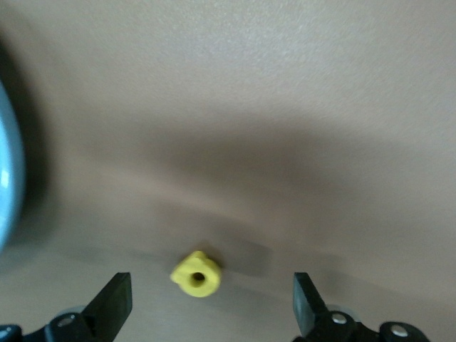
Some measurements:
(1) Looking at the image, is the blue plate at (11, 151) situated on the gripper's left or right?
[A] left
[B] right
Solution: A
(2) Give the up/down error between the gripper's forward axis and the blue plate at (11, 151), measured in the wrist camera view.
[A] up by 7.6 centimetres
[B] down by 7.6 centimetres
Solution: A
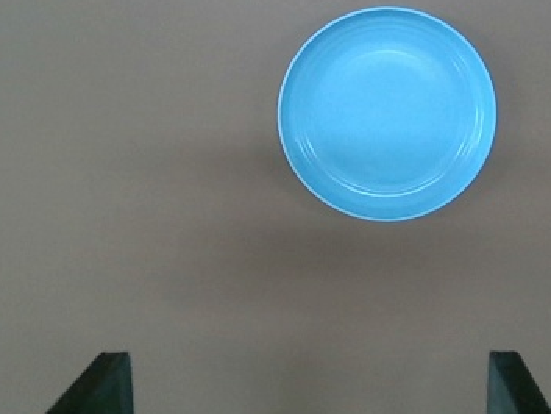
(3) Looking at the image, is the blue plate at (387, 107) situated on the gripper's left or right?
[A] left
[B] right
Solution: B
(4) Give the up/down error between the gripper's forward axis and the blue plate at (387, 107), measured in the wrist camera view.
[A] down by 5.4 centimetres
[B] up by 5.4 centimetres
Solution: B
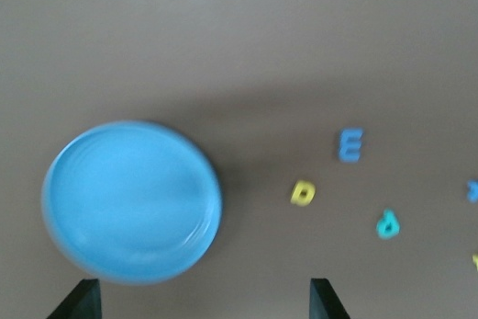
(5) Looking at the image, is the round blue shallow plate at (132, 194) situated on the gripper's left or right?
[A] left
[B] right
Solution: A
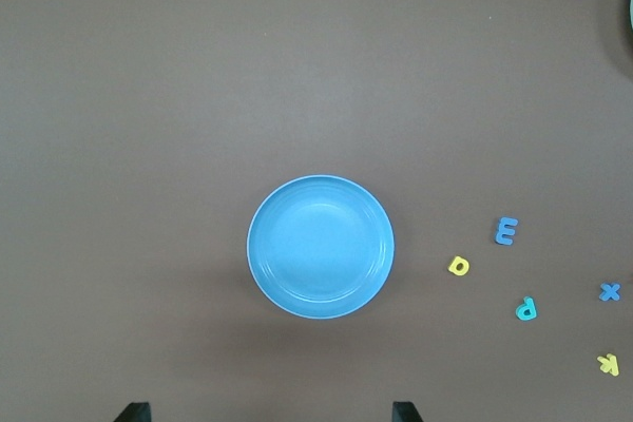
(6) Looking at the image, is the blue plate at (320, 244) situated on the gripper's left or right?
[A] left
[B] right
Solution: B
